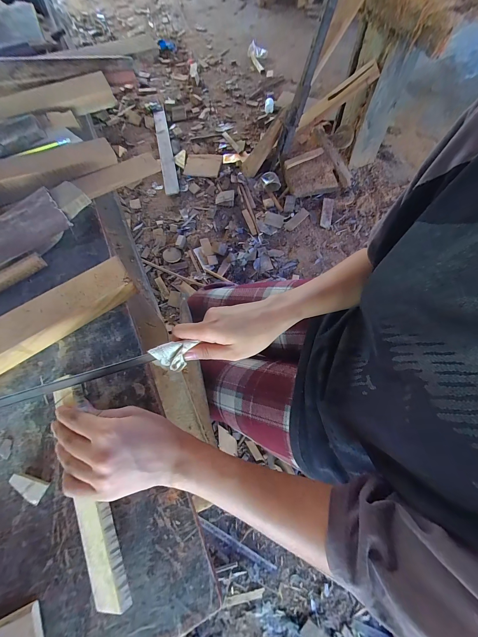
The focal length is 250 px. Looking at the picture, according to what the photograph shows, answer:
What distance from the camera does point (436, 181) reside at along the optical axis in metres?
0.231

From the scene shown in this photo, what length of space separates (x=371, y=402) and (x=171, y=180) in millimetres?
1455

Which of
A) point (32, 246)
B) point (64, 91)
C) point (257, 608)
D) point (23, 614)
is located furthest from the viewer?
point (257, 608)

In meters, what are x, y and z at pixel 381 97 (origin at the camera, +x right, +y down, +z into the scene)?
(0.621, -0.959, 1.095)

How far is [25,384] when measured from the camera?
29.8 cm

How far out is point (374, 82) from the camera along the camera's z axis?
3.438 ft

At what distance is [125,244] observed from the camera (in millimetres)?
490

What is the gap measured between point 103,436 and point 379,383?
269 mm

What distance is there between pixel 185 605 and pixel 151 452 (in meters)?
0.151

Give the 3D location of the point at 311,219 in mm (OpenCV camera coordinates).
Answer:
(358, -491, 1248)

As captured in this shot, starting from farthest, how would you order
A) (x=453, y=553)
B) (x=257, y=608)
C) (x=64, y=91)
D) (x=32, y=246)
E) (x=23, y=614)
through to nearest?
1. (x=257, y=608)
2. (x=64, y=91)
3. (x=32, y=246)
4. (x=23, y=614)
5. (x=453, y=553)

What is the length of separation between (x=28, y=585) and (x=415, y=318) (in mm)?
437

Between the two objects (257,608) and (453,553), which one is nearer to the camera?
(453,553)

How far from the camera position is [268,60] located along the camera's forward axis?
1845 mm

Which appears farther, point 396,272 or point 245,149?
point 245,149

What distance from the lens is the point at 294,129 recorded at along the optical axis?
1.155 metres

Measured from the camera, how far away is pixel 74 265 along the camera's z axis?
1.176 feet

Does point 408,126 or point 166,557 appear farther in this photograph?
point 408,126

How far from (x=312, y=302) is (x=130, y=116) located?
6.028ft

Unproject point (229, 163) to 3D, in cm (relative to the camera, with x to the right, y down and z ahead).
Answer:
(-5.0, -83.8, 136.0)

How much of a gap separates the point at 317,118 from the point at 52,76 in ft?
3.706

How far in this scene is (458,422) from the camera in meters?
0.173

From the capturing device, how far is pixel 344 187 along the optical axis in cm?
130.3
